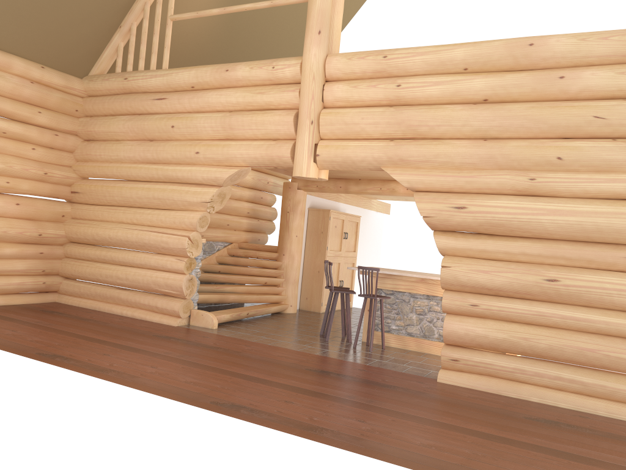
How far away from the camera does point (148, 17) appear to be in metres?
10.2

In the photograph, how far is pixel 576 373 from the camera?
6351 mm

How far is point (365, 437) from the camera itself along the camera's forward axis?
186 inches

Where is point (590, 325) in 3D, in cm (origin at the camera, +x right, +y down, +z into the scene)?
(322, 105, 629)

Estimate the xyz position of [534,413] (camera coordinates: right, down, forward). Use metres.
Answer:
(2.43, 1.96, 5.95)

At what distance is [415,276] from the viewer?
8857mm

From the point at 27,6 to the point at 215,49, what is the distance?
13.9ft

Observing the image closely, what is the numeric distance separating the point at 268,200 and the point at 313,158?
5.48 meters

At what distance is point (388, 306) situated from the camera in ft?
30.4

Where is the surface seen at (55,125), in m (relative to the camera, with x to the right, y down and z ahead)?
(-4.83, -2.06, 10.18)

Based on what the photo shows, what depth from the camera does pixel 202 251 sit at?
9.63 m

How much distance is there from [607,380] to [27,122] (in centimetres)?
995

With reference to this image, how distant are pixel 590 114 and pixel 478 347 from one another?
3141 mm

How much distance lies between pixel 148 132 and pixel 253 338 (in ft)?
13.7

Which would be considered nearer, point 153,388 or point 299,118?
point 153,388

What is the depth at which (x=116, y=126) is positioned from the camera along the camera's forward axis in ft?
33.1

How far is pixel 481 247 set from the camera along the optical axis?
6981mm

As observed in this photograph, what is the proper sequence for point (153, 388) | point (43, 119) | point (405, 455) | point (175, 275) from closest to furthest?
point (405, 455), point (153, 388), point (175, 275), point (43, 119)

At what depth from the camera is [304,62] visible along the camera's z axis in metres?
8.17

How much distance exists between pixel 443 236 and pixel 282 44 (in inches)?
334

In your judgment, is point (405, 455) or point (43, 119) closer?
point (405, 455)

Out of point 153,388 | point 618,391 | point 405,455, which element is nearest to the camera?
point 405,455

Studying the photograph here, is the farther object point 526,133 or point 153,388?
point 526,133
